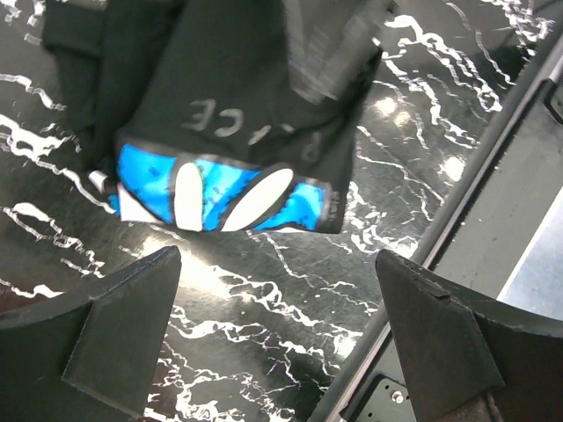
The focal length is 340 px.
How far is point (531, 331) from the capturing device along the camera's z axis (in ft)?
0.219

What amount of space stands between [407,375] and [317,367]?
311 millimetres

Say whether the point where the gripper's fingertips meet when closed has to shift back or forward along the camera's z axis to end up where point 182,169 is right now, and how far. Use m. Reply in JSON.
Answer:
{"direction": "forward", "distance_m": 0.123}

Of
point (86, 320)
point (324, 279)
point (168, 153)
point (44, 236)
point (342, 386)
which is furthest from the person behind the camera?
point (342, 386)

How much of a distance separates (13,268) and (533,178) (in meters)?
0.603

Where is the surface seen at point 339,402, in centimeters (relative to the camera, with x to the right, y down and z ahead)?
(7.1, 23.3, 42.2)

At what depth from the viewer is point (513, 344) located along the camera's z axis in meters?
0.064

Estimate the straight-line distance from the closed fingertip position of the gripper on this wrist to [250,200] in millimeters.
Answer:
155

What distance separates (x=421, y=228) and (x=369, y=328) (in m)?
0.138

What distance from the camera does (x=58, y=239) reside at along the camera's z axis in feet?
0.977

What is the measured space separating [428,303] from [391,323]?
38mm

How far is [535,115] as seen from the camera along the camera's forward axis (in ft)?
1.468

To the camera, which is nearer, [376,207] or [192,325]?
[192,325]

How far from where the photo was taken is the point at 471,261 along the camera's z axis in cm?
44.7

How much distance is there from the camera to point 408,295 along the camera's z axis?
116 millimetres

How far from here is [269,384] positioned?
385 mm

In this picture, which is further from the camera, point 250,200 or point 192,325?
point 192,325

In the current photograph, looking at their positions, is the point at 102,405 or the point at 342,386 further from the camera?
the point at 342,386

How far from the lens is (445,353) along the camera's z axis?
0.294 feet

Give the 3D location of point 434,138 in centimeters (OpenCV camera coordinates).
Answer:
(17.9, -9.0, 40.4)

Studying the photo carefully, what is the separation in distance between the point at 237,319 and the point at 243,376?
68 millimetres

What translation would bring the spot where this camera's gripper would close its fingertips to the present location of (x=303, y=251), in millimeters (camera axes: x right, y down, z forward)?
(25, 22, 224)

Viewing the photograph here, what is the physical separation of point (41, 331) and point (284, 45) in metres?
0.306

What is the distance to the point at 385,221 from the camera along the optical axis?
400mm

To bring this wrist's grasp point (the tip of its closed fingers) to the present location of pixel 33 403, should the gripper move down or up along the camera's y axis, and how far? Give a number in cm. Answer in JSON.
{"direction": "down", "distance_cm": 1.7}

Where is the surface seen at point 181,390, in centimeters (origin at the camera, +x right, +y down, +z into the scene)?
(-10.5, 18.4, 35.4)

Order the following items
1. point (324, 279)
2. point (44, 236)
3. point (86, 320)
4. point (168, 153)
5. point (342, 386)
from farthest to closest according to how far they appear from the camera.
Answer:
point (342, 386), point (324, 279), point (44, 236), point (168, 153), point (86, 320)
